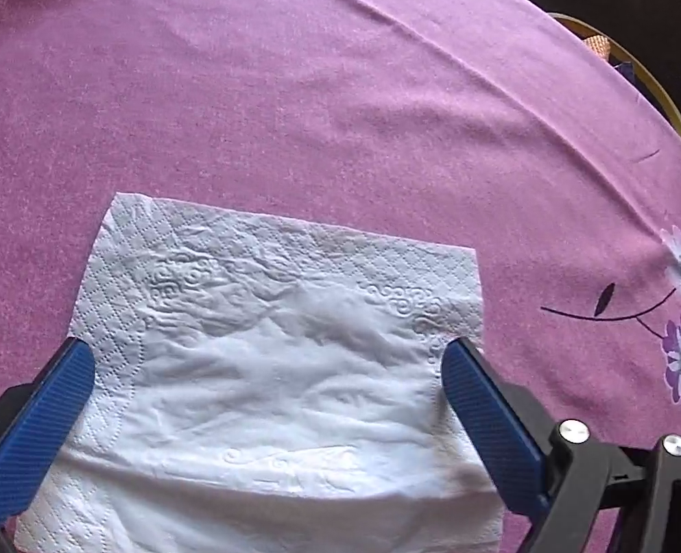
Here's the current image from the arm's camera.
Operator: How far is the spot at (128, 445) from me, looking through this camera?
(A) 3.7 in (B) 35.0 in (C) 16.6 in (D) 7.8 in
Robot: (A) 3.7 in
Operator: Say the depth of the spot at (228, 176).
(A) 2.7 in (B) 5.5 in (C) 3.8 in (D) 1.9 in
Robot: (B) 5.5 in
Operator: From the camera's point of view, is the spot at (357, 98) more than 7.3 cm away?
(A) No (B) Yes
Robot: (B) Yes
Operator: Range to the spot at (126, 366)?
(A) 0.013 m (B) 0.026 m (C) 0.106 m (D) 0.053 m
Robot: (C) 0.106 m
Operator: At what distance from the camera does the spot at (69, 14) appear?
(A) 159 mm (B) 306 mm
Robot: (A) 159 mm
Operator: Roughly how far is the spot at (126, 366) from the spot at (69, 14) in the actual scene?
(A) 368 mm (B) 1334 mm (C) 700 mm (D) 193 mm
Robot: (D) 193 mm
